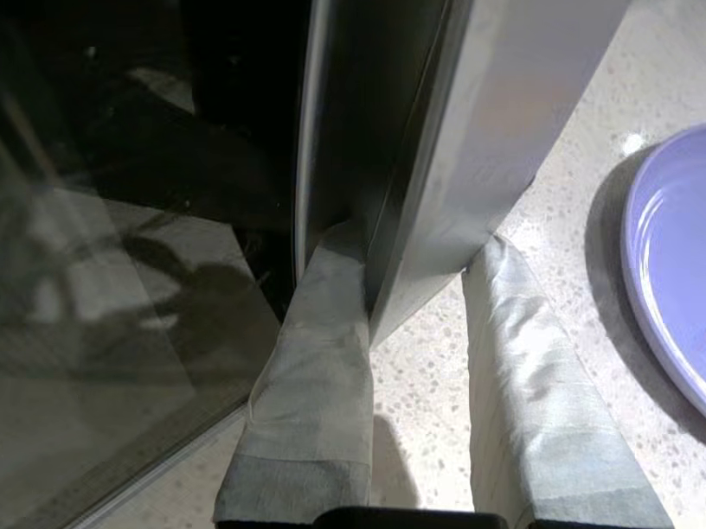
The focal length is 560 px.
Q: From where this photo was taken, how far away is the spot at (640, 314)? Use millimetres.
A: 238
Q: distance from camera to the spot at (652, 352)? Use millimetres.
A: 253
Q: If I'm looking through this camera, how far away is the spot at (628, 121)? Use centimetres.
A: 31.7
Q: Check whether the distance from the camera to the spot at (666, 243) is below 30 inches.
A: Yes.
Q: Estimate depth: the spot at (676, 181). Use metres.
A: 0.282
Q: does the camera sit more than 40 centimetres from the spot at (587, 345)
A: No.
